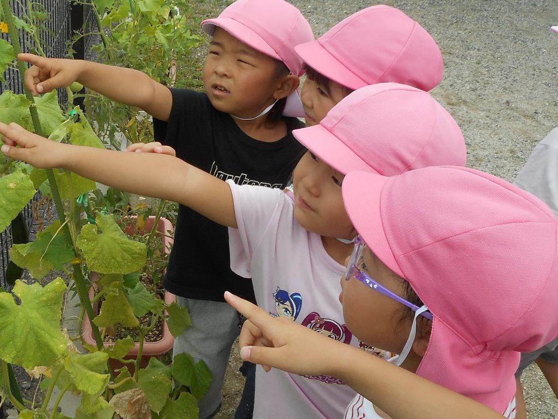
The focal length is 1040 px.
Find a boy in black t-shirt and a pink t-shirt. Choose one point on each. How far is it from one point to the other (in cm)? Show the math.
Boy in black t-shirt: at (213, 146), depth ≈ 186.2 cm
Pink t-shirt: at (302, 301), depth ≈ 154.5 cm
Offset in the image plane ≈ 26.2 cm
Depth offset = 186.2 − 154.5 = 31.7 cm
Straight-line distance = √(offset in the image plane² + depth offset²) = √(26.2² + 31.7²) = 41.1 cm
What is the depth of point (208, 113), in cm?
188.2
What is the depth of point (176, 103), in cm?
188.5
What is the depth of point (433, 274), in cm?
119.9
